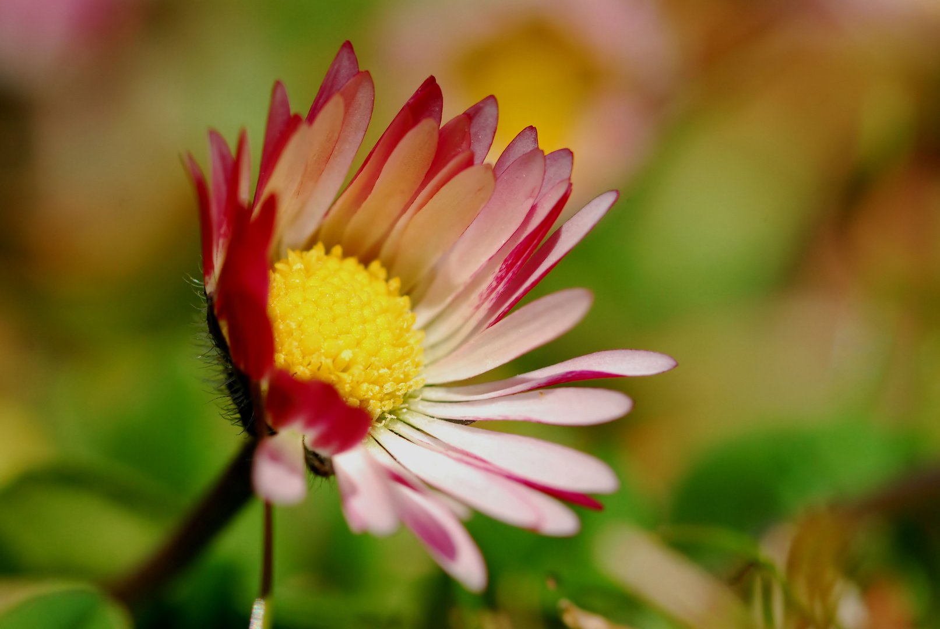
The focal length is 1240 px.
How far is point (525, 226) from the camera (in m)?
0.052
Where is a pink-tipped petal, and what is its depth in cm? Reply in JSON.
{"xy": [560, 374], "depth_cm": 4.8}
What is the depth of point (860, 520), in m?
0.075
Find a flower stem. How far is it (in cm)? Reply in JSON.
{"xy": [192, 532], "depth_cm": 5.5}
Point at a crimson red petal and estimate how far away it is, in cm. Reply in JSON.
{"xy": [247, 291], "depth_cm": 4.4}
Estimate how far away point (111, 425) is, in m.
0.078
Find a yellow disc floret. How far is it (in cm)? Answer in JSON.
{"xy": [345, 328], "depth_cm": 5.4}
